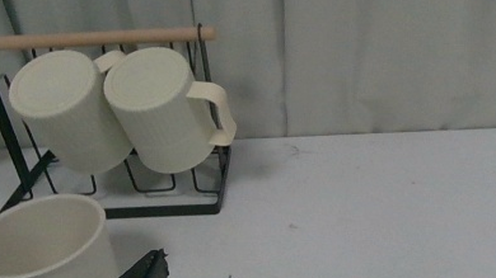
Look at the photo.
how wide would u say the cup at pixel (154, 95) is
Tell me briefly.
Looks like 8.2 centimetres.

Guess the length of the cup at pixel (154, 95). Tell me briefly.
Looks like 11.7 centimetres.

